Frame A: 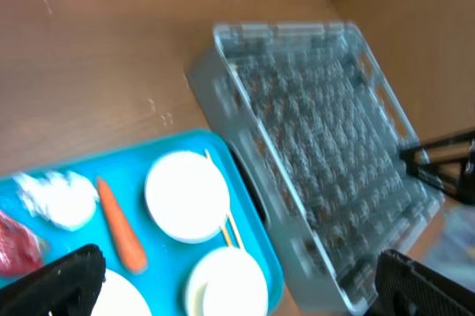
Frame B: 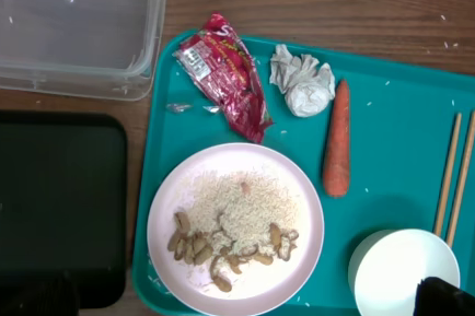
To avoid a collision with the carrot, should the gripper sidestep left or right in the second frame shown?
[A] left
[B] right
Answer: [A] left
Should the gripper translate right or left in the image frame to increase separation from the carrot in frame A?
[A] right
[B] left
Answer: [A] right
